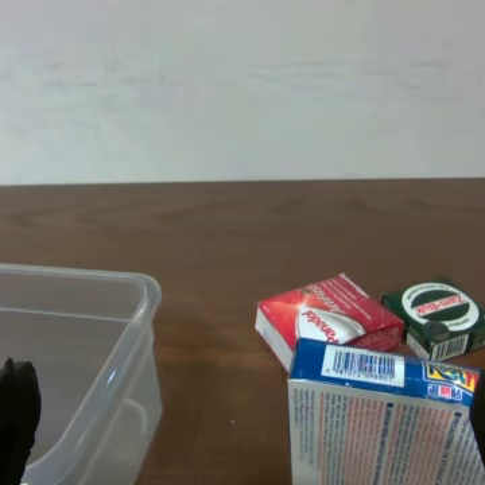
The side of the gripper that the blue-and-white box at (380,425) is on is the right.
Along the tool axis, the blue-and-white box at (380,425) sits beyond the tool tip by 6.3cm.
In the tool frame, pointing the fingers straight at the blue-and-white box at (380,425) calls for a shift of 5.3cm right and 7.6cm down.
